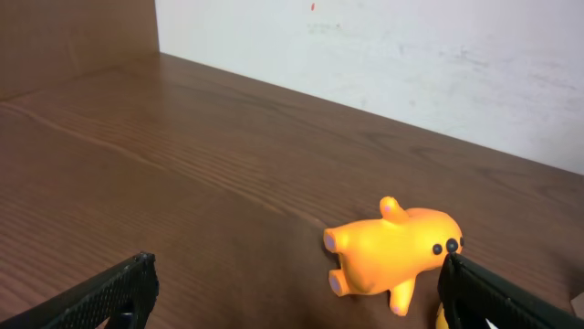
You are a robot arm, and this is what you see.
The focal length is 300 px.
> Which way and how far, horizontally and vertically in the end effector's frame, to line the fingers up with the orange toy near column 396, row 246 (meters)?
Right by 0.085 meters, down by 0.097 meters.
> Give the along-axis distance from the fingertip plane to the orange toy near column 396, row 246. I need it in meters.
About 0.121 meters.
